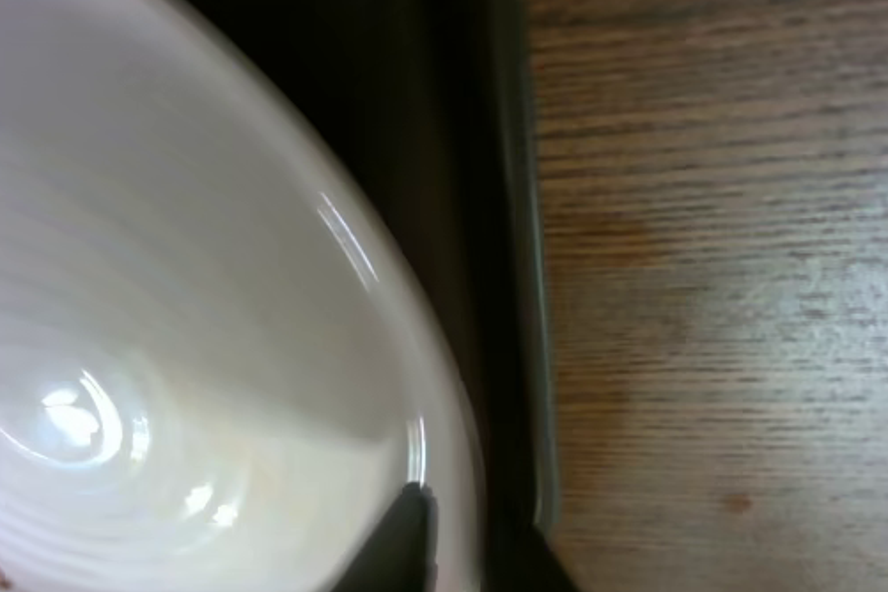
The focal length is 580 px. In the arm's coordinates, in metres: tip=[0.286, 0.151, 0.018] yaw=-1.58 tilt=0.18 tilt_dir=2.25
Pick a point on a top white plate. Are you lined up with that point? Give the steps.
Top white plate: at (178, 394)
Spot straight below the gripper: (469, 424)
Gap right in the image ≈ -0.062 m
Gap up in the image ≈ 0.000 m
Image right, in the arm's axes = (cos(yaw), sin(yaw)) = (cos(-1.58), sin(-1.58)) = (-0.009, -1.000)
Image up, in the arm's axes = (-sin(yaw), cos(yaw)) = (1.000, -0.009)
Move = gap right * image right + gap up * image up = -0.062 * (-0.009, -1.000) + 0.000 * (1.000, -0.009) = (0.001, 0.062) m
Target = tip + move = (0.286, 0.151) + (0.001, 0.062) = (0.287, 0.213) m
Length of the move = sqrt(0.001^2 + 0.062^2) = 0.062 m
Lined up (within 0.02 m)? 0.062 >= 0.02, so no
